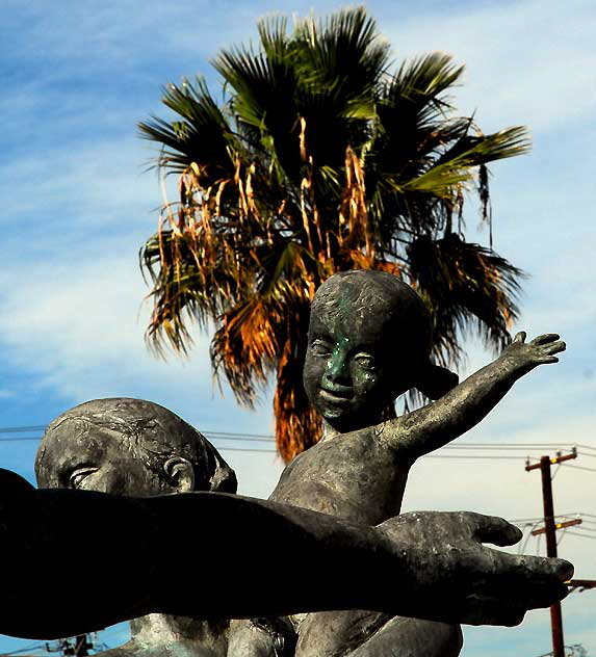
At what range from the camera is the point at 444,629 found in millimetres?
4895

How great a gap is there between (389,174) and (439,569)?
13.6 meters

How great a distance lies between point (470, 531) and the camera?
3613mm

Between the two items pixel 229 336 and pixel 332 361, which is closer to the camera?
pixel 332 361

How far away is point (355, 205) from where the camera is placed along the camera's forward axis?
52.4 ft

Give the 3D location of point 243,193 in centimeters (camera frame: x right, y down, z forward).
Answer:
(-53, -133, 1669)

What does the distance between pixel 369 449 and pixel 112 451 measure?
2.86 ft

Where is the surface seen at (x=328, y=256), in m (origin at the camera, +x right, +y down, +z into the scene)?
(0.29, -0.69, 16.14)

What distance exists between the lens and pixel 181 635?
513 centimetres

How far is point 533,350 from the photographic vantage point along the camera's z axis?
5.51 metres

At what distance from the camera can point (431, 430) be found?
5500 mm

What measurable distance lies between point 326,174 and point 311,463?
11.1 metres

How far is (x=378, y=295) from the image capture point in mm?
5672

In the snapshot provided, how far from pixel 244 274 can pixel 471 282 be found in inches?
90.3

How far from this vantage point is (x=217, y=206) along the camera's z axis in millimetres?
16812

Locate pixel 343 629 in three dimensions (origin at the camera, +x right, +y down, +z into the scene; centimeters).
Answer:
(14, 89, 502)

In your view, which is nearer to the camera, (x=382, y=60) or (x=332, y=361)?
(x=332, y=361)

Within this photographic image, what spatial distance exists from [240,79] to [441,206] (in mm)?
2401

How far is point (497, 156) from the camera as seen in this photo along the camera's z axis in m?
17.3

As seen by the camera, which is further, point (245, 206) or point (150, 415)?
point (245, 206)

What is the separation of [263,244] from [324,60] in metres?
1.94
